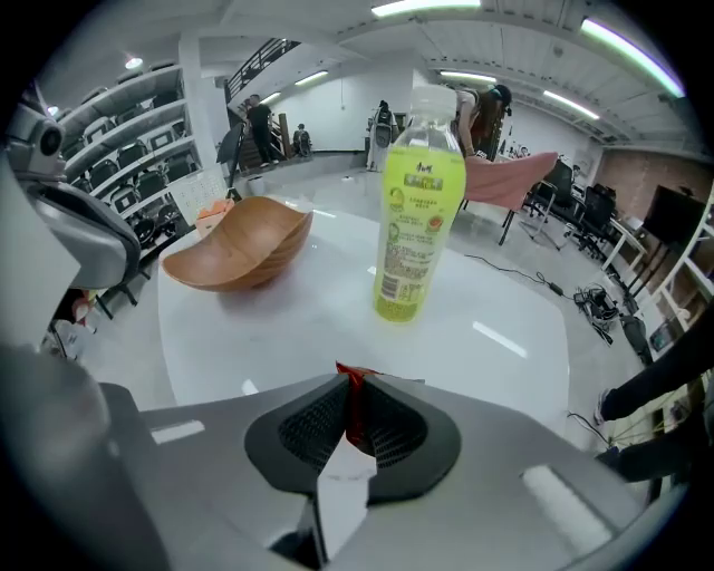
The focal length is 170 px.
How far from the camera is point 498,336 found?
18.5 cm

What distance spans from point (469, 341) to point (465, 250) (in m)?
1.15

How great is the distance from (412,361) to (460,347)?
65 millimetres

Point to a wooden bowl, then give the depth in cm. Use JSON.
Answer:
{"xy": [241, 251], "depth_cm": 29.2}

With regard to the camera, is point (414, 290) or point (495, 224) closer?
point (414, 290)

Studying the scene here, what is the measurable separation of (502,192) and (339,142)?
4.74 m

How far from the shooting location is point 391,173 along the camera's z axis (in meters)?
0.10

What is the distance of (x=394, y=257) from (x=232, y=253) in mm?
314

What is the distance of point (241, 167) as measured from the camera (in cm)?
302.8

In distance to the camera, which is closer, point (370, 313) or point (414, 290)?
point (414, 290)

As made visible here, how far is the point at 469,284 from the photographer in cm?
24.9

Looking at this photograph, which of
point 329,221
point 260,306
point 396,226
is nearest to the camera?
point 396,226

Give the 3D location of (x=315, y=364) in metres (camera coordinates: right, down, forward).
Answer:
(-0.046, 0.081, 0.174)

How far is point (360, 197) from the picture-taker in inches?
71.89

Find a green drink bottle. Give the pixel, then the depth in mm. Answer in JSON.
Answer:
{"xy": [418, 223], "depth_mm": 106}

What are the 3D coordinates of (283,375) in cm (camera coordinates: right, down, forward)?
(-8.0, 9.3, 16.5)

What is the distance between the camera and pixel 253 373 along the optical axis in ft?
0.54

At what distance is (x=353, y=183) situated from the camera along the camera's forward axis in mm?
2319

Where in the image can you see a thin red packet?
(355,410)

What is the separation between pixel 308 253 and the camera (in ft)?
1.02
